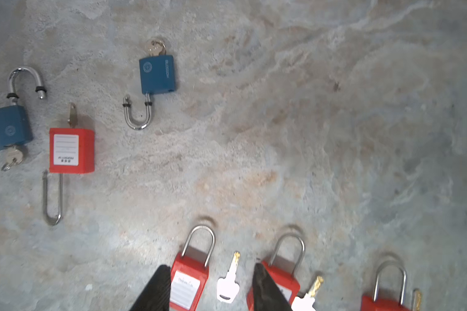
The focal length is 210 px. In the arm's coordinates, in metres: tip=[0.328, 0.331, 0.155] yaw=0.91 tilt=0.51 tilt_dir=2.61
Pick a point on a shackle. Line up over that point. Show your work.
Shackle: pixel (201, 226)
Spot straight below the gripper: (213, 211)
Error right in the image ≈ -0.013 m
Error up in the image ≈ -0.015 m
Image right, in the arm's axes = (cos(yaw), sin(yaw)) = (cos(0.91), sin(0.91)) = (0.614, 0.790)
Image up, in the arm's axes = (-sin(yaw), cos(yaw)) = (-0.790, 0.614)
Move = error right × image right + error up × image up = -0.013 × (0.614, 0.790) + (-0.015) × (-0.790, 0.614) = (0.004, -0.019) m
Target = tip + move = (0.328, 0.331) + (0.004, -0.019) = (0.332, 0.312) m
Distance to move = √(0.004² + (-0.019)²) = 0.019 m
Lined up to begin with (within 0.02 m)? 0.019 < 0.02, so yes
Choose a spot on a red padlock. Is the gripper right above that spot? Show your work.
Red padlock: pixel (189, 270)
Spot straight below the gripper: (213, 211)
Error right in the image ≈ -0.024 m
Error up in the image ≈ -0.053 m
Image right, in the arm's axes = (cos(yaw), sin(yaw)) = (cos(0.91), sin(0.91)) = (0.614, 0.790)
Image up, in the arm's axes = (-sin(yaw), cos(yaw)) = (-0.790, 0.614)
Move = error right × image right + error up × image up = -0.024 × (0.614, 0.790) + (-0.053) × (-0.790, 0.614) = (0.027, -0.052) m
Target = tip + move = (0.328, 0.331) + (0.027, -0.052) = (0.355, 0.279) m
Distance to move = √(0.027² + (-0.052)²) = 0.059 m
Lined up (within 0.02 m)? 0.059 ≥ 0.02, so no
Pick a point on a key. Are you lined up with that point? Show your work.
Key: pixel (227, 288)
Spot straight below the gripper: (213, 211)
Error right in the image ≈ 0.016 m
Error up in the image ≈ -0.080 m
Image right, in the arm's axes = (cos(yaw), sin(yaw)) = (cos(0.91), sin(0.91)) = (0.614, 0.790)
Image up, in the arm's axes = (-sin(yaw), cos(yaw)) = (-0.790, 0.614)
Move = error right × image right + error up × image up = 0.016 × (0.614, 0.790) + (-0.080) × (-0.790, 0.614) = (0.073, -0.036) m
Target = tip + move = (0.328, 0.331) + (0.073, -0.036) = (0.401, 0.295) m
Distance to move = √(0.073² + (-0.036)²) = 0.081 m
Lined up (within 0.02 m)? 0.081 ≥ 0.02, so no
